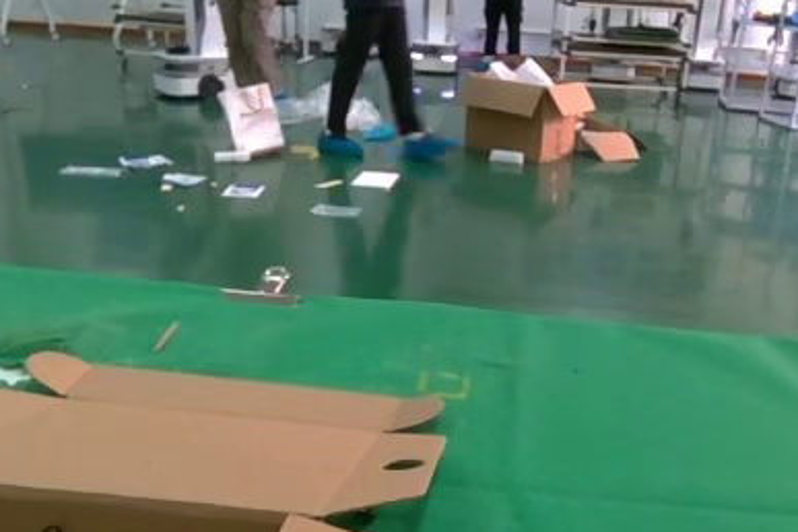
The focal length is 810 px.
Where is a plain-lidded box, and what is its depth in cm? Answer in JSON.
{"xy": [530, 120], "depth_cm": 397.9}
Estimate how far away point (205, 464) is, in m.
0.462
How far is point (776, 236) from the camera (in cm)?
328.9
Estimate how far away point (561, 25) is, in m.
5.439
